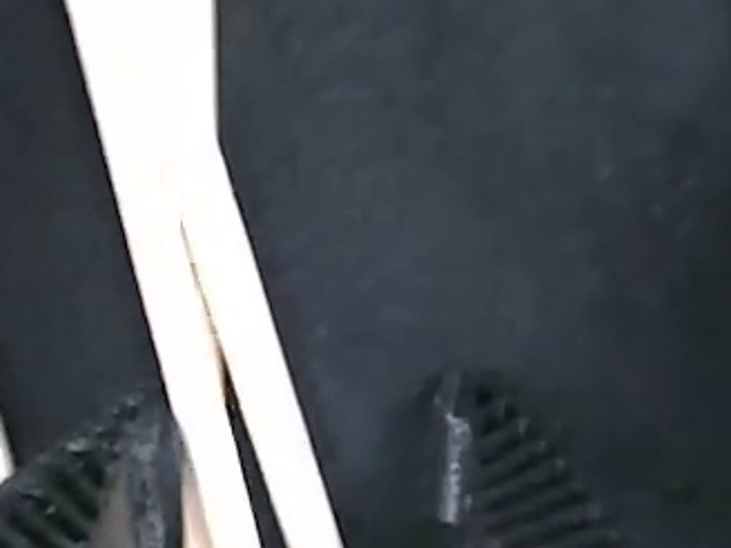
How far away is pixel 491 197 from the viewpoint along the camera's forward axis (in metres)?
0.120

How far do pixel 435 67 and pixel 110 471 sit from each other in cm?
5.7

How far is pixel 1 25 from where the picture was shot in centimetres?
10.7

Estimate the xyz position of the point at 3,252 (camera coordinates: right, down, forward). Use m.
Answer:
(-0.042, -0.002, 0.114)

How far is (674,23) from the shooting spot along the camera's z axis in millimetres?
116

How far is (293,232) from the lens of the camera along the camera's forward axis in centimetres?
11.7

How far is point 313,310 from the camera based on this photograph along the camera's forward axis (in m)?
0.121

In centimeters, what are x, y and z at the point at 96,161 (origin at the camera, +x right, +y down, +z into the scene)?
(-3.1, -1.3, 11.3)

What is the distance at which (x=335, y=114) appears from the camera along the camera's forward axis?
0.114m

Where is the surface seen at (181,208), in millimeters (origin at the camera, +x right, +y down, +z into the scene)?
(-21, -8, 115)

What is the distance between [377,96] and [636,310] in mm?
42

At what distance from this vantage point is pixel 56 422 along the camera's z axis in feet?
0.400

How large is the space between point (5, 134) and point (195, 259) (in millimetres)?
26

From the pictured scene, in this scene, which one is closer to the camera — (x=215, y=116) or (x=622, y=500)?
(x=215, y=116)

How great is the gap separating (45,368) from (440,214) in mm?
51

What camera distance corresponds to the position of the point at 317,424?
12.6cm

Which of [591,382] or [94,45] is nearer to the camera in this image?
[94,45]

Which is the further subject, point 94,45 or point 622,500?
point 622,500

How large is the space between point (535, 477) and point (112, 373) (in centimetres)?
5.1

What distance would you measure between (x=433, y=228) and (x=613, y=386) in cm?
3.2

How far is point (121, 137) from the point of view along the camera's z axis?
0.111 meters
